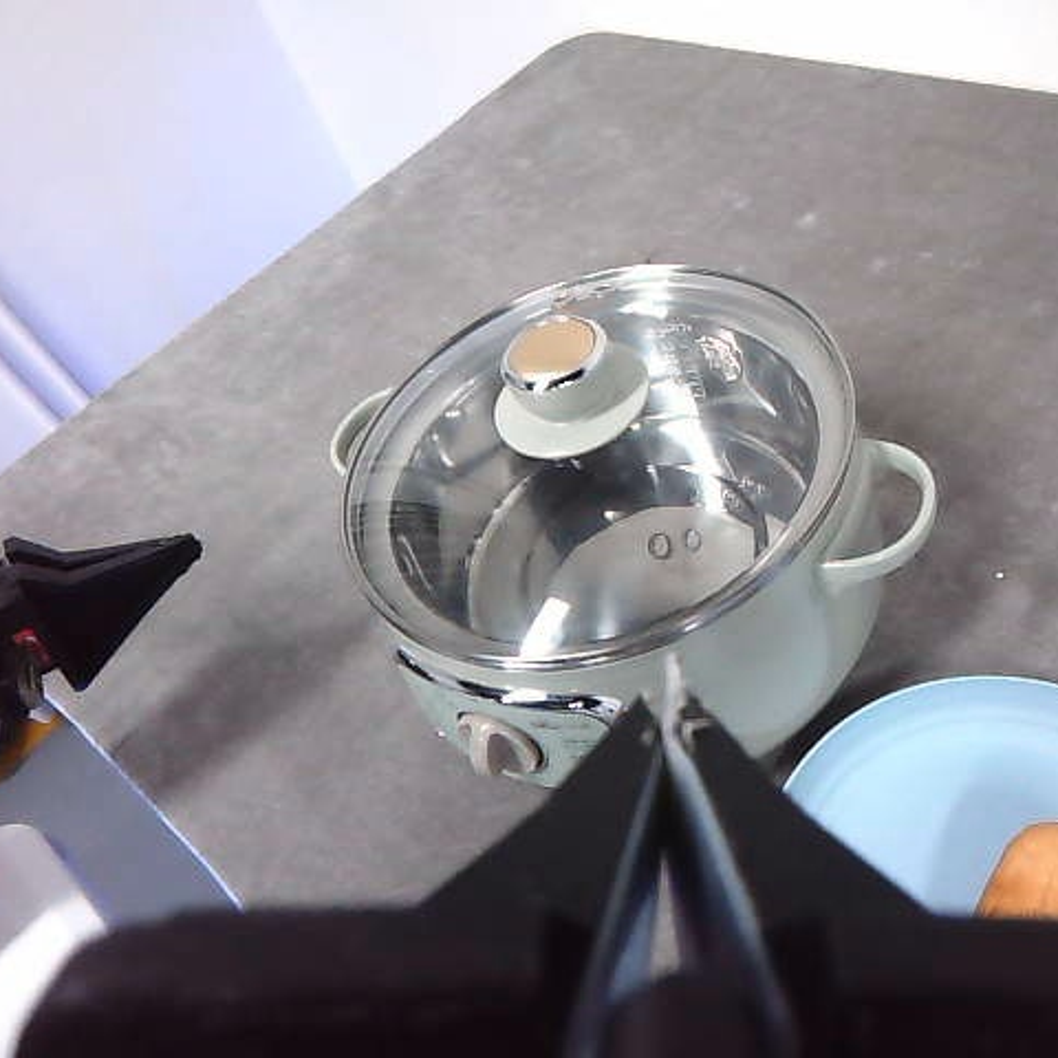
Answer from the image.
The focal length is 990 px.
> Suppose the planner mirrors the frame horizontally. Which side, right or left, holds the blue plate seen at (926, 781)?
A. right B. left
B.
> If the blue plate seen at (926, 781) slid sideways at a constant speed, which way, right or left, would get it out of the photo sooner?
A. left B. right
B.
